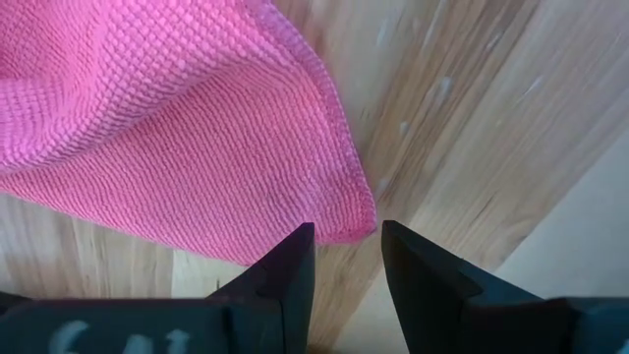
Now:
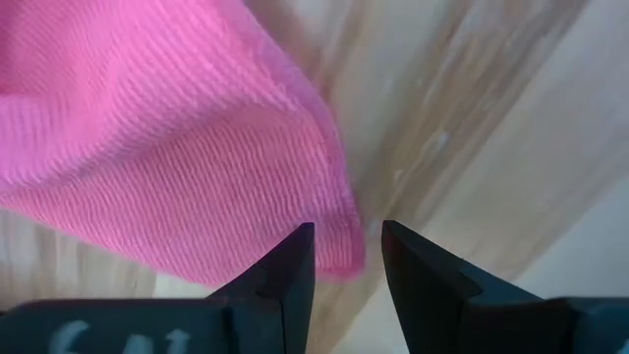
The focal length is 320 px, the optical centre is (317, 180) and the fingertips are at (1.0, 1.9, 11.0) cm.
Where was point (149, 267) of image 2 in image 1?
[164, 245]
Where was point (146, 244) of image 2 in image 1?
[159, 221]
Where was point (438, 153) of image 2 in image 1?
[443, 101]
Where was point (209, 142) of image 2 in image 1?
[204, 106]
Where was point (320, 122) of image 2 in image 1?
[316, 77]
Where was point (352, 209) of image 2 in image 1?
[358, 169]
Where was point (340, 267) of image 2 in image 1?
[351, 230]
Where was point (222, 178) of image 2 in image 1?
[222, 145]
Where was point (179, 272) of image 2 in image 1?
[194, 248]
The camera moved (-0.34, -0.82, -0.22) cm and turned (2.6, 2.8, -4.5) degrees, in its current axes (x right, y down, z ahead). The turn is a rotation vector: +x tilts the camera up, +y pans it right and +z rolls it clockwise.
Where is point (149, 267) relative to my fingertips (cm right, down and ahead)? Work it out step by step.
Match in image 1: (164, 245)
Lens distortion: small
With the camera's turn undone = (164, 245) rotated by (-2.6, -2.8, 4.5) degrees = (137, 249)
Shift in y = 249 − 267 = -18 px
Pixels from centre = 249 − 180 = 69 px
Depth = (focal length × move down − pixels from centre × move ahead) / shift = (320 × (-0.82) − 69 × (-0.22)) / (-18) = (-262.4 − (-15.18)) / (-18) = -247.22 / (-18) = 13.7 cm
Right of the camera = (x − centre x) × depth / focal length = (149 − 317) × 13.7 / 320 = -7.2 cm
Down from the camera = (y − centre y) × depth / focal length = (267 − 180) × 13.7 / 320 = 3.7 cm
From the fingertips = (right, down, depth) − fingertips = (-7.2, 3.7, 13.7) − (1.0, 1.9, 11.0) = (-8.2, 1.8, 2.7) cm
Would closing now pinch that exact spot? no
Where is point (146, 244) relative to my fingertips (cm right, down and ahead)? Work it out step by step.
Match in image 1: (159, 221)
Lens distortion: small
With the camera's turn undone = (159, 221) rotated by (-2.6, -2.8, 4.5) degrees = (135, 224)
Shift in y = 224 − 244 = -20 px
Pixels from centre = 224 − 180 = 44 px
Depth = (focal length × move down − pixels from centre × move ahead) / shift = (320 × (-0.82) − 44 × (-0.22)) / (-20) = (-262.4 − (-9.68)) / (-20) = -252.72 / (-20) = 12.6 cm
Right of the camera = (x − centre x) × depth / focal length = (146 − 317) × 12.6 / 320 = -6.7 cm
Down from the camera = (y − centre y) × depth / focal length = (244 − 180) × 12.6 / 320 = 2.5 cm
From the fingertips = (right, down, depth) − fingertips = (-6.7, 2.5, 12.6) − (1.0, 1.9, 11.0) = (-7.7, 0.6, 1.6) cm
Would closing now pinch that exact spot? no
